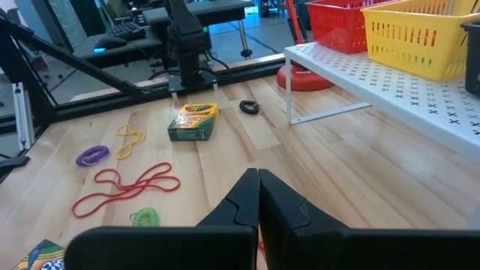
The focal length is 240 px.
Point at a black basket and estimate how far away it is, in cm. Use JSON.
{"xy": [470, 26], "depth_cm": 17.0}
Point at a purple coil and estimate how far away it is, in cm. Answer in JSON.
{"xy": [95, 154], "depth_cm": 44.3}
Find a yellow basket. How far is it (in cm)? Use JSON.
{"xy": [415, 33], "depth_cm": 21.7}
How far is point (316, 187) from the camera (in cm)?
31.6
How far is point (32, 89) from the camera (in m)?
0.546
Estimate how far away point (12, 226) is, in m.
0.322
